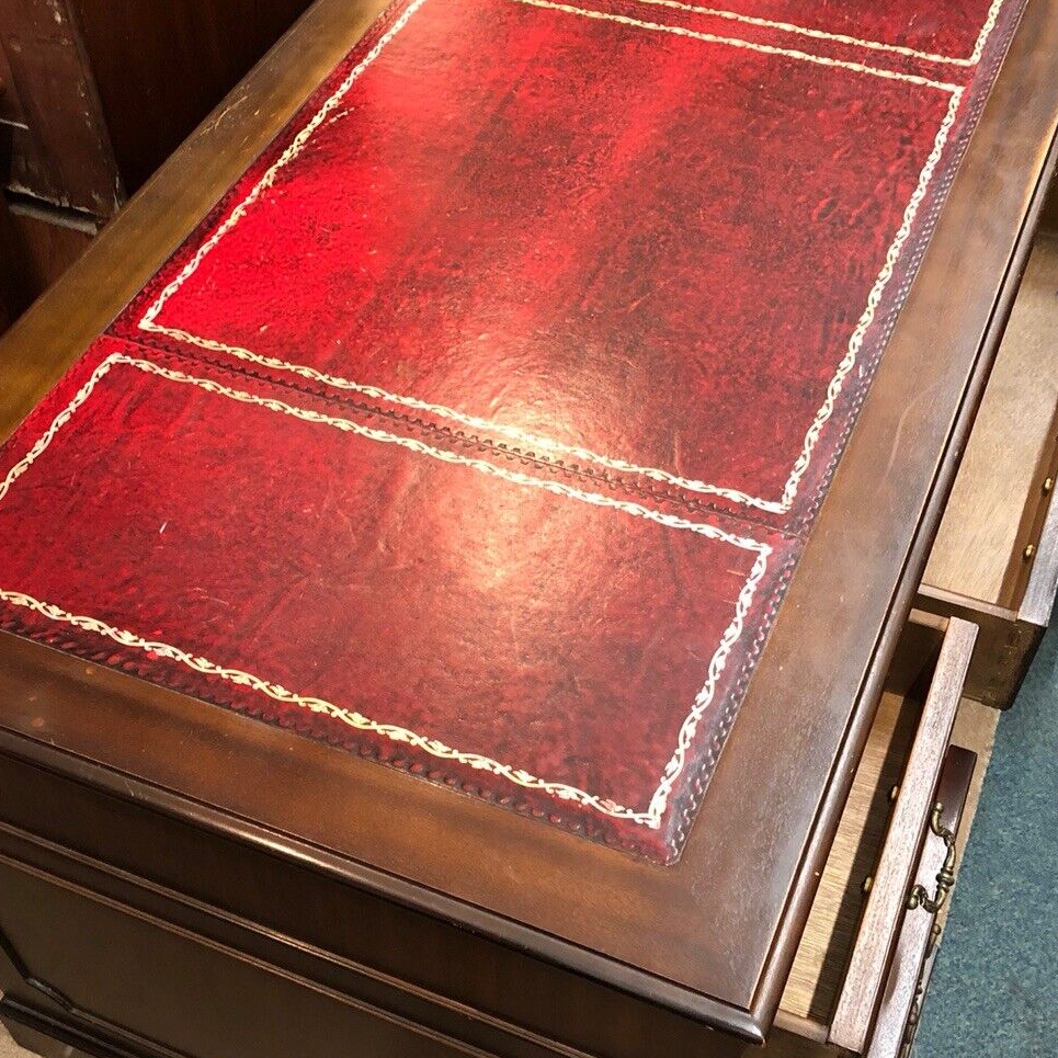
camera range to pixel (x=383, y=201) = 1740 mm
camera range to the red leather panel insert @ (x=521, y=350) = 1626 mm
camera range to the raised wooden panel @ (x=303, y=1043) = 1665 mm
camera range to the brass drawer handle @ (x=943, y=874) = 1635 mm
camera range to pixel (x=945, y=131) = 1796 mm
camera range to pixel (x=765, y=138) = 1791 mm
